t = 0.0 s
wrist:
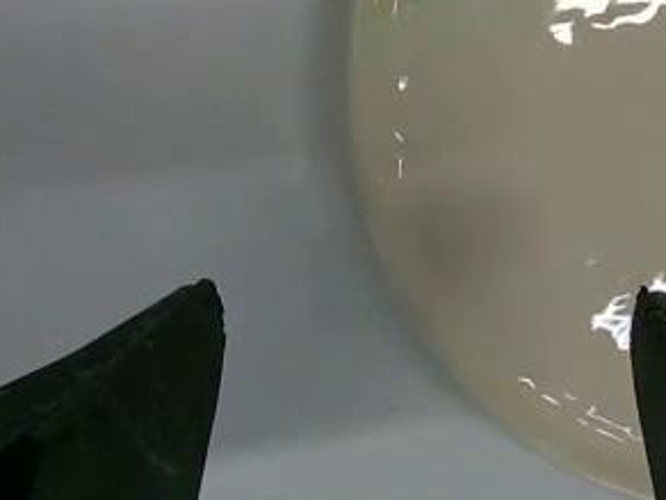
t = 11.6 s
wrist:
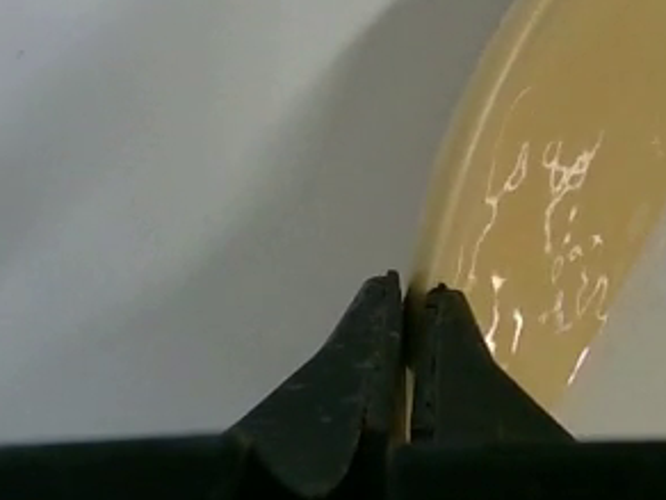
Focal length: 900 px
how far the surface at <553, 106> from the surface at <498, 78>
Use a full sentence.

The real-world distance between the surface at <553, 106> and the surface at <498, 78> is approximately 0.7 in.

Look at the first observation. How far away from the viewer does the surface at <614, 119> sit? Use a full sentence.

The surface at <614, 119> lies at roughly 7.2 in from the camera.

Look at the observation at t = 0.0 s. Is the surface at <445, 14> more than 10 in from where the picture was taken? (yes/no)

no

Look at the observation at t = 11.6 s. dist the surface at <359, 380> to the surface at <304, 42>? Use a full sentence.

The straight-line distance between the surface at <359, 380> and the surface at <304, 42> is 5.7 in.

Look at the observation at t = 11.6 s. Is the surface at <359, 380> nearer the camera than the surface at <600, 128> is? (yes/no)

yes

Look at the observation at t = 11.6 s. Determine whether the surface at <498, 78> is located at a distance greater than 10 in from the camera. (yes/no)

no

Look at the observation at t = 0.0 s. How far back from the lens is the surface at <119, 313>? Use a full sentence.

Relative to the camera, the surface at <119, 313> sits at a depth of 7.9 in.

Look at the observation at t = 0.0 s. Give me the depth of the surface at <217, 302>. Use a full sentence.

The distance between the camera and the surface at <217, 302> comes out to 6.0 in.

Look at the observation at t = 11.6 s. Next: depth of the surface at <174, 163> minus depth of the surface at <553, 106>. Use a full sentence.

Depth-wise, the surface at <174, 163> exceeds the surface at <553, 106> by 2.8 in.

